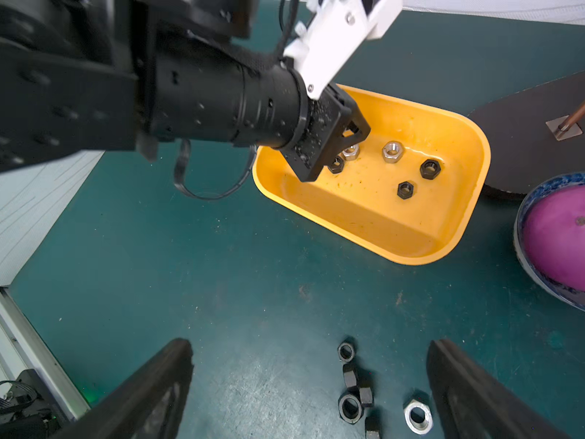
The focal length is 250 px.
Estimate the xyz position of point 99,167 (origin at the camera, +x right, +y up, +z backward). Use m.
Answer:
(-0.386, 0.098, -0.513)

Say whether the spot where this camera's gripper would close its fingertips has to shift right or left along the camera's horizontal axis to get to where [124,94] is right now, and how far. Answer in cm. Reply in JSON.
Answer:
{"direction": "left", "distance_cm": 7.7}

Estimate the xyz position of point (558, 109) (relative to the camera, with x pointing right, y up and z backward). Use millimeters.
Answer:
(313, 121, -272)

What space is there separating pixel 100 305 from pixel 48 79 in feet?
1.32

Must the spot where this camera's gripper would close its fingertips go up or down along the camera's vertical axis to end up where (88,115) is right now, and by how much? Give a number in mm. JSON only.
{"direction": "up", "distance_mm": 89}

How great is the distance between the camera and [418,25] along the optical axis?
404 millimetres

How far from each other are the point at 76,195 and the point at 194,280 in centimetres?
34.2

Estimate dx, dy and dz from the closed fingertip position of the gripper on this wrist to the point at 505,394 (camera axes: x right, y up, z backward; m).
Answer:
(0.054, 0.003, 0.029)

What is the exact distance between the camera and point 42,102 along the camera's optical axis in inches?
3.78

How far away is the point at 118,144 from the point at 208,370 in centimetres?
28.4

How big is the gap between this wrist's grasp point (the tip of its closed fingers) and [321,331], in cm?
20.9

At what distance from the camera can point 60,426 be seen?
339 millimetres

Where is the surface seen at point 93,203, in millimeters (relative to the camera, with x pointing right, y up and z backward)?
(-373, 28, -480)

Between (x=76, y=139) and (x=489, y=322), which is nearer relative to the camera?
(x=76, y=139)

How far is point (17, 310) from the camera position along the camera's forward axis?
0.45 metres

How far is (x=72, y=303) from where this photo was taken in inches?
16.22

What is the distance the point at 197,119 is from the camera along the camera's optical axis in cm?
14.0

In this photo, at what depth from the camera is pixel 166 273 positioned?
0.38 meters

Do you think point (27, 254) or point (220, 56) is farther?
point (27, 254)

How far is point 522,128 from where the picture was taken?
0.28m

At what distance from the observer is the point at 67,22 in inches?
3.76

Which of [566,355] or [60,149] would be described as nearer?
[60,149]

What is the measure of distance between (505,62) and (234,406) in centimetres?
55.8

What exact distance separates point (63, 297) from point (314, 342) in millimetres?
423

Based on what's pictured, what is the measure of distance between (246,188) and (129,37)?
11.47 inches

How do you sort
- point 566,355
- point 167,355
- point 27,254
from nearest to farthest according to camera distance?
1. point 167,355
2. point 566,355
3. point 27,254

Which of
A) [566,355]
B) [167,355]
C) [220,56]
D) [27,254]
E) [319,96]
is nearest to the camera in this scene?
[167,355]
